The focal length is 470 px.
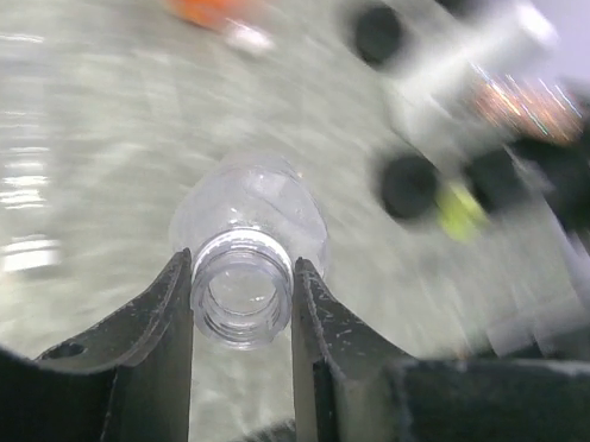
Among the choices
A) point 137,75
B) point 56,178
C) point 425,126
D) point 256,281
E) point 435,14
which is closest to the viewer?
point 256,281

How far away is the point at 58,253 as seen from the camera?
0.412 m

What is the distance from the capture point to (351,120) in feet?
2.029

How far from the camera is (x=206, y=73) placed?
0.532 m

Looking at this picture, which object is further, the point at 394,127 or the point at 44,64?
the point at 394,127

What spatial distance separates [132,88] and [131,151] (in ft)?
0.238

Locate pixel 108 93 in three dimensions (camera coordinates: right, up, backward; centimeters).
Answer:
(-19.4, 13.3, -47.0)

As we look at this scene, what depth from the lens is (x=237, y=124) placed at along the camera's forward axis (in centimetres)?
53.4

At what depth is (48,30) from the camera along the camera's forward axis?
0.455 meters

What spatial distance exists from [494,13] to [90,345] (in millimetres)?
947

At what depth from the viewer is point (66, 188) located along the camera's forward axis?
42.8 centimetres

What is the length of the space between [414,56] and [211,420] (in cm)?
73.1

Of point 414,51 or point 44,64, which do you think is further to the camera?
point 414,51

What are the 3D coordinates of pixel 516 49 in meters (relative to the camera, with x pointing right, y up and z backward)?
(0.249, 0.193, -0.529)

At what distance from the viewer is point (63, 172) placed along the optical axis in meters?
0.431

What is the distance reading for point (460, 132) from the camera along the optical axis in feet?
2.184

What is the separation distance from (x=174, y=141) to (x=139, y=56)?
104 mm

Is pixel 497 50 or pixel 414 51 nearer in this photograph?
pixel 497 50

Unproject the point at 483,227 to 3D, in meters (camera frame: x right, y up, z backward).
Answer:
(0.273, -0.009, -0.689)

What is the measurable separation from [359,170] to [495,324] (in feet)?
0.936

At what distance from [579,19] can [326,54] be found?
41.7 cm

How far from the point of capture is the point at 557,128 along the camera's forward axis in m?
0.438

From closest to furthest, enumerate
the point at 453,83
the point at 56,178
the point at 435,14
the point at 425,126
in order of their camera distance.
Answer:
the point at 56,178 < the point at 453,83 < the point at 425,126 < the point at 435,14
